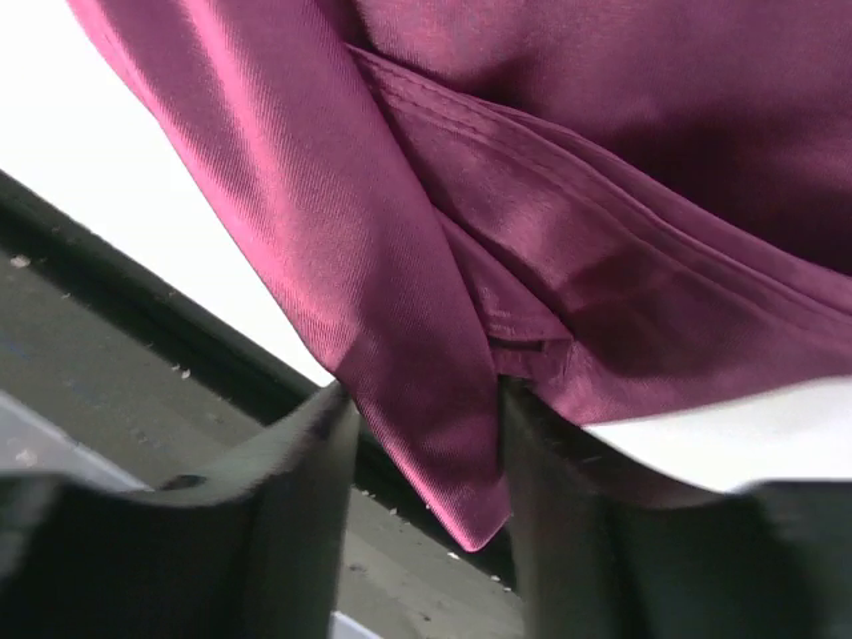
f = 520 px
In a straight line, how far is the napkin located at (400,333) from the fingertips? 2.9 cm.
